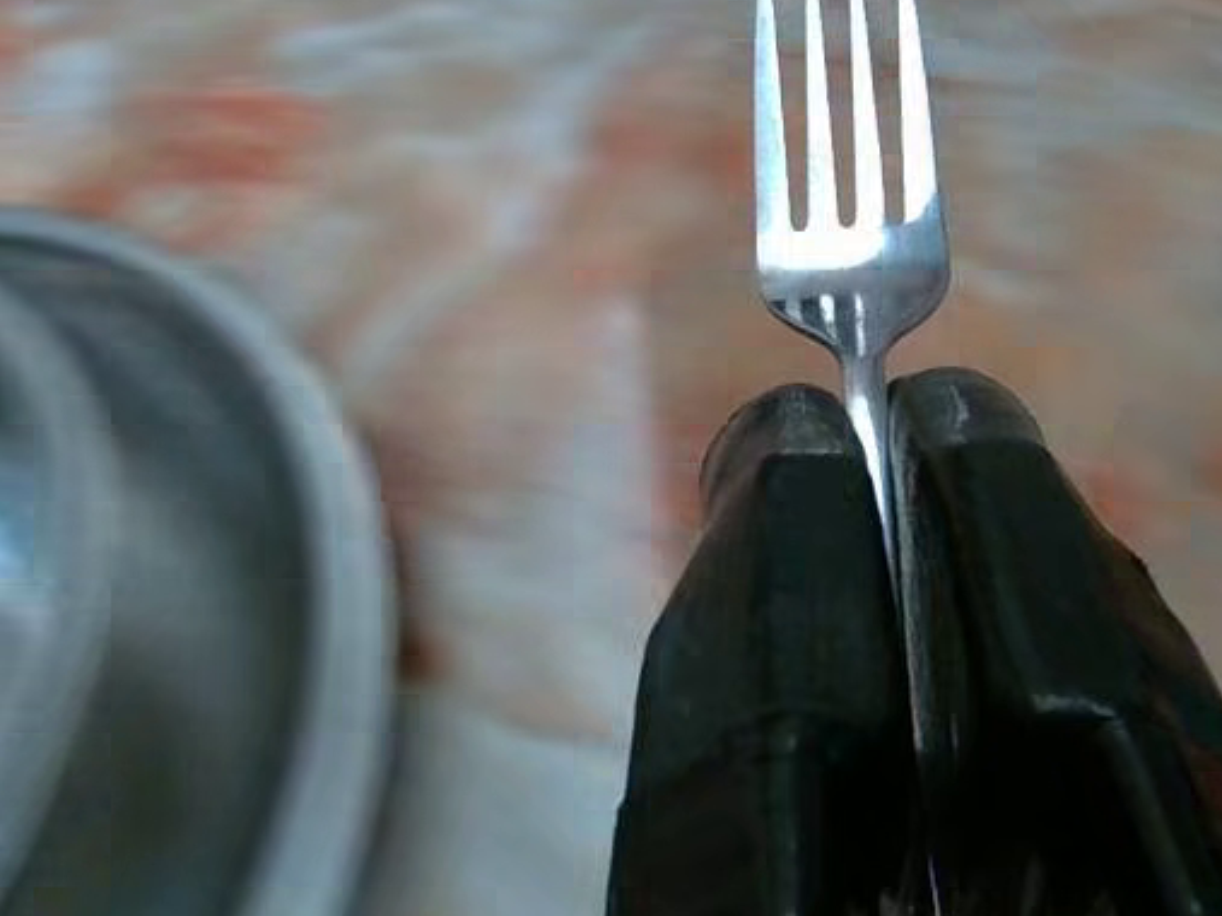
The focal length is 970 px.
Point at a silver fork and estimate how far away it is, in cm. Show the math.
Location: (859, 283)
Endpoints: (758, 270), (948, 266)
Size in pixels = √((948 − 758)² + (270 − 266)²) = 190 px
Physical size ≈ 2.3 cm
Distance = focal length × physical size ÷ size in pixels = 970 × 2.3 ÷ 190 = 11.7 cm
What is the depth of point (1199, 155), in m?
0.258
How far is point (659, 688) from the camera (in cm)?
6.4
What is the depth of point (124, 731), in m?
0.113
